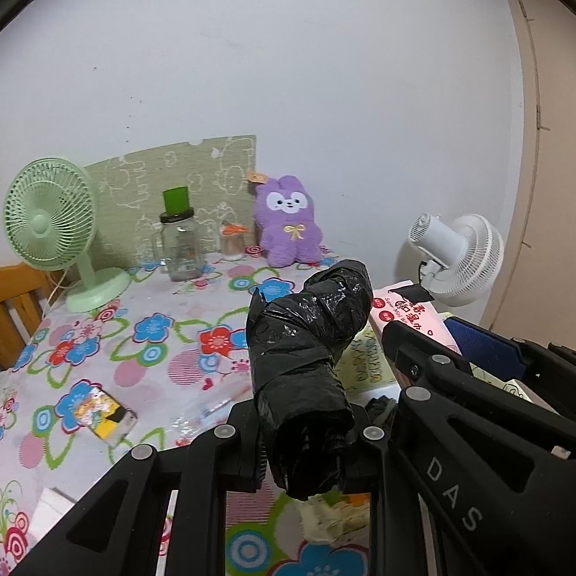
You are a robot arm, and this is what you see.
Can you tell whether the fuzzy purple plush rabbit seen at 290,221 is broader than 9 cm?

yes

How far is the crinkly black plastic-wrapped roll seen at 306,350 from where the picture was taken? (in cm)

8.5 cm

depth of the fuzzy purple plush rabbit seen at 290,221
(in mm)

549 mm

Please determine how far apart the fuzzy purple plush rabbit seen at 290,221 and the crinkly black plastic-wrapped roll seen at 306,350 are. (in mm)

503 mm

